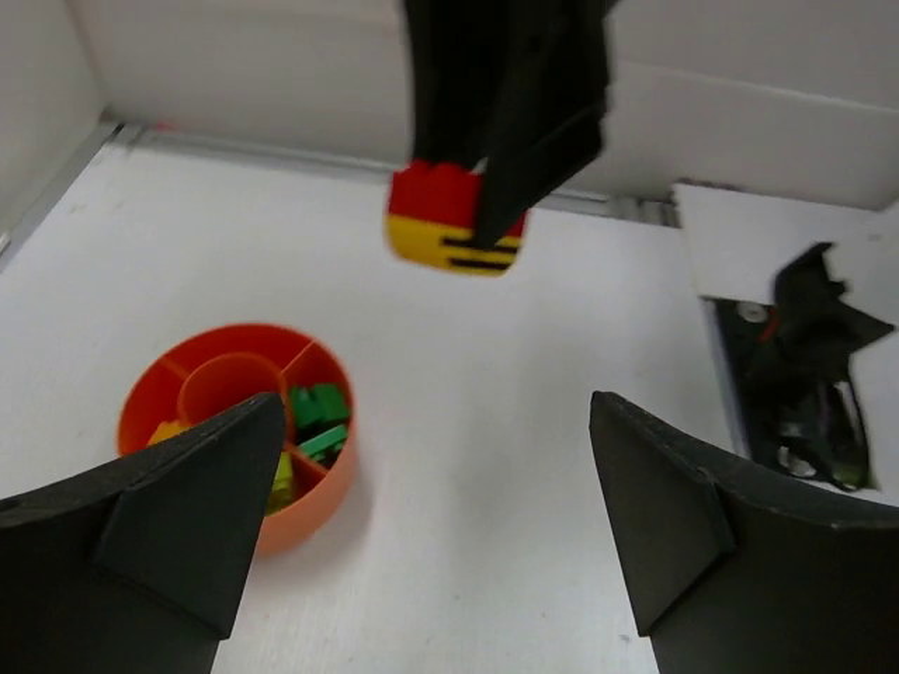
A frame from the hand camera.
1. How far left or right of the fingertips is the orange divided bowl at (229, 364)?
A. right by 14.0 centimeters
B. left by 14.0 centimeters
B
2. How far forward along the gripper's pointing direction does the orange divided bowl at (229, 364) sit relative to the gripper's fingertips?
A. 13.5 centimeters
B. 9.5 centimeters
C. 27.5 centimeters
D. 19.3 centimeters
A
